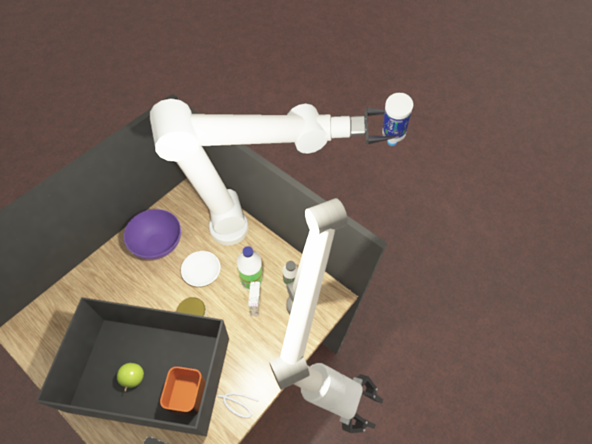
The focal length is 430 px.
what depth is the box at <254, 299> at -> ~4.0 feet.
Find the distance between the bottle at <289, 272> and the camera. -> ~4.2 feet.
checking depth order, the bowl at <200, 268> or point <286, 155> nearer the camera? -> The bowl at <200, 268>.
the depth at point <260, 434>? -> ~5.8 feet.
